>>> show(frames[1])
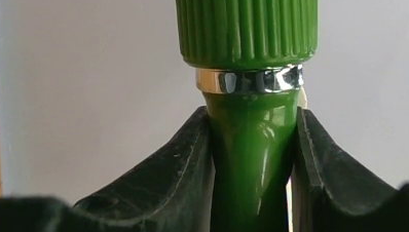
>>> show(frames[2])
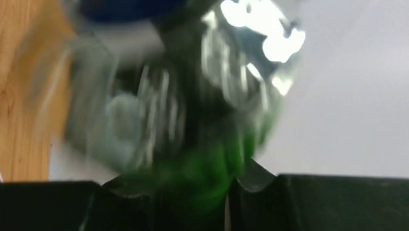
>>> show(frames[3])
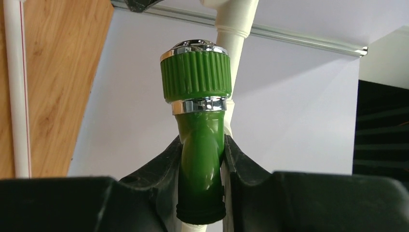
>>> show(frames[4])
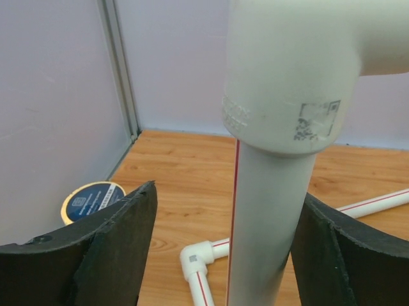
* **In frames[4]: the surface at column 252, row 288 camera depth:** 0.113 meters.
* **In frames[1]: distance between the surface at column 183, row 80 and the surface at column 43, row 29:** 0.242 meters.
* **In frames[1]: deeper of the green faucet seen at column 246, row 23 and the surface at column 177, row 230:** The green faucet seen at column 246, row 23.
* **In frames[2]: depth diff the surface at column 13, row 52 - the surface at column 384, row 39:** -0.192 meters.
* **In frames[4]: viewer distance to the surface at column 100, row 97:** 0.617 meters.
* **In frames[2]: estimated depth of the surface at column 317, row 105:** 0.651 meters.
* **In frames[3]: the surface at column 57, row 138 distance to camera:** 0.550 meters.
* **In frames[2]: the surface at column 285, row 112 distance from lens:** 0.650 meters.
